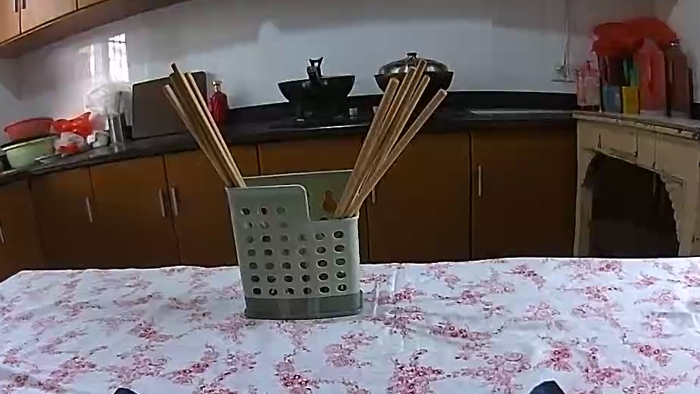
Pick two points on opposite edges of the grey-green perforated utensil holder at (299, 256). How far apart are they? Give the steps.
True size ≈ 12.5 cm
Edges: (237, 251), (358, 242)
Apparent size = √((358 − 237)² + (251 − 242)²) = 121 px
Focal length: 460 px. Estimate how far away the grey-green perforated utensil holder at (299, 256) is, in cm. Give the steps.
Depth = focal length × true size / apparent size = 460 × 12.5 / 121 = 47.5 cm
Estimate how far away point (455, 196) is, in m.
1.586
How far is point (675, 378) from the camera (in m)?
0.303
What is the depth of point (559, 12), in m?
1.782
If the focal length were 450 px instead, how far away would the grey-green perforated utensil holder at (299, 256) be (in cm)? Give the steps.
Depth = focal length × true size / apparent size = 450 × 12.5 / 121 = 46.5 cm
